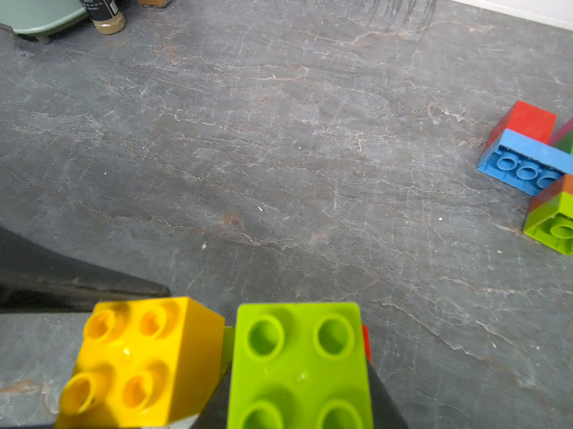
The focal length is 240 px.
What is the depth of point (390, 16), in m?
0.339
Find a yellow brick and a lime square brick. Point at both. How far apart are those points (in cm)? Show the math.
Yellow brick: at (146, 373), depth ≈ 6.7 cm
Lime square brick: at (299, 388), depth ≈ 5.4 cm
Offset across the image ≈ 4.2 cm
Depth offset = 6.7 − 5.4 = 1.3 cm
Distance = √(offset across the image² + depth offset²) = √(4.2² + 1.3²) = 4.4 cm
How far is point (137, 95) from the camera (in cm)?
27.5
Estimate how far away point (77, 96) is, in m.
0.275
